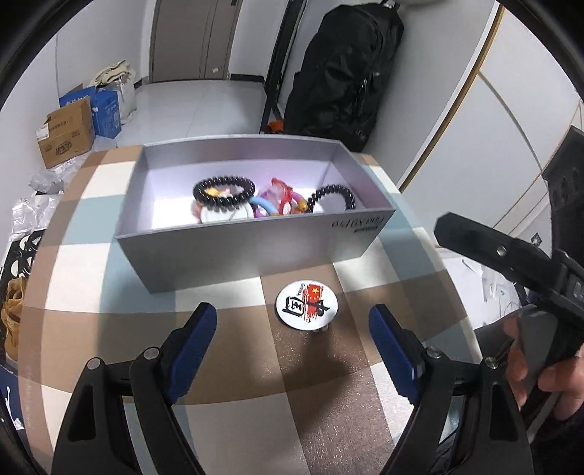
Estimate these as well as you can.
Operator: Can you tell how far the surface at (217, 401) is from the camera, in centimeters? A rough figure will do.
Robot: 11
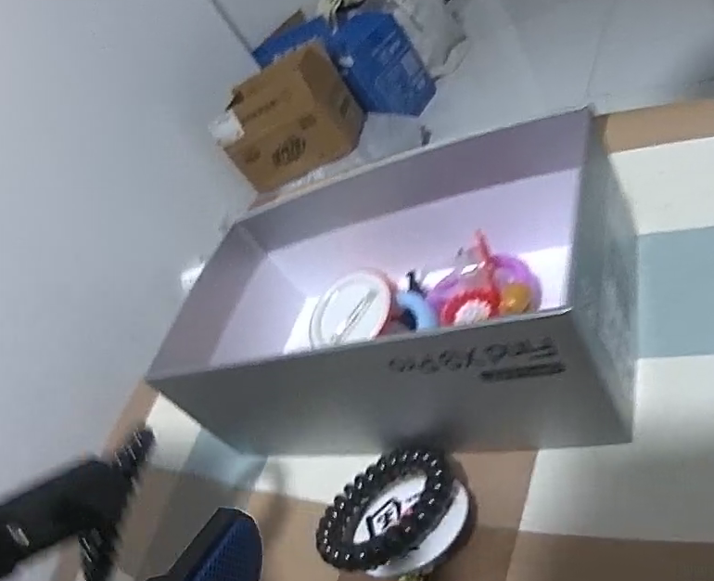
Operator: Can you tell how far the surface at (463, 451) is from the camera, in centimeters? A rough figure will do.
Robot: 19
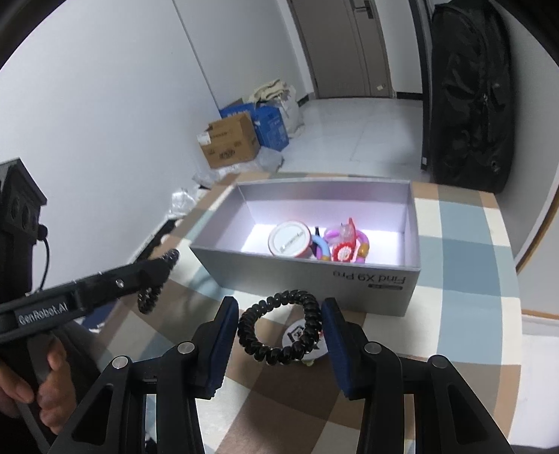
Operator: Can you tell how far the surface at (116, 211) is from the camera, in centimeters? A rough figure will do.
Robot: 84
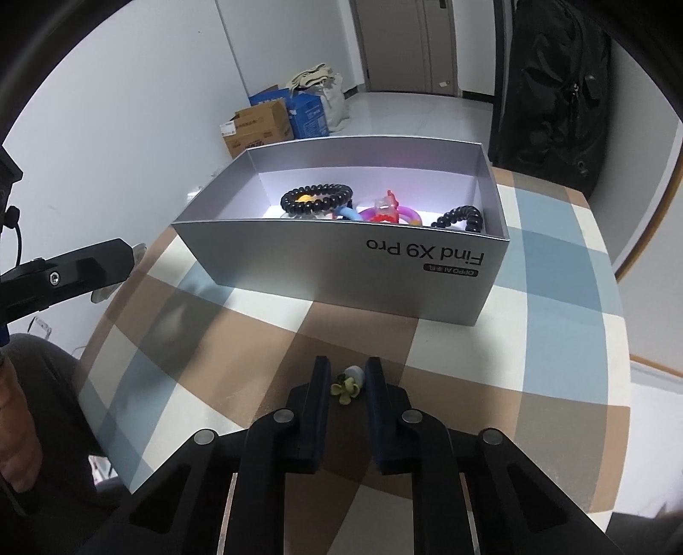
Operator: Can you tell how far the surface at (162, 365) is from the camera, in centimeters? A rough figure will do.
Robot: 15
